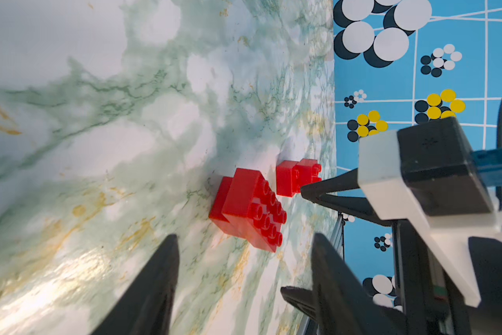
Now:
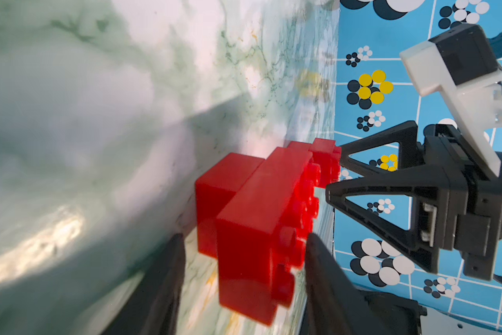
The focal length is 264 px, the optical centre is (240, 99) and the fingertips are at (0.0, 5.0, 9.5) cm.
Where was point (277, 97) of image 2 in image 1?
[270, 125]
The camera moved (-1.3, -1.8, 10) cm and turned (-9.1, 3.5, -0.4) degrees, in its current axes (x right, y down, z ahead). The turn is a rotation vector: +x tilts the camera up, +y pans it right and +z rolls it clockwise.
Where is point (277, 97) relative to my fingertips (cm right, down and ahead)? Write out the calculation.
Same point in image 1: (270, 125)
Lens distortion: small
Without the rotation = (270, 125) rotated by (9.1, -3.5, 0.4) degrees = (254, 83)
Parallax in x = 254 − 277 = -23 px
Pixels from centre = 254 − 240 = 14 px
Depth = (focal length × move right − pixels from centre × move ahead) ÷ parallax = (264 × (-1.3) − 14 × 10) ÷ (-23) = (-343.2 − 140) ÷ (-23) = -483.2 ÷ (-23) = 21.0 cm
Right of the camera = (x − centre x) × depth ÷ focal length = (277 − 240) × 21.0 ÷ 264 = 2.9 cm
Down from the camera = (y − centre y) × depth ÷ focal length = (97 − 99) × 21.0 ÷ 264 = -0.2 cm
Offset = (right, down, depth) − fingertips = (2.9, -0.2, 21.0) − (0.0, 5.0, 9.5) = (2.9, -5.2, 11.5) cm
Between the fingers? no
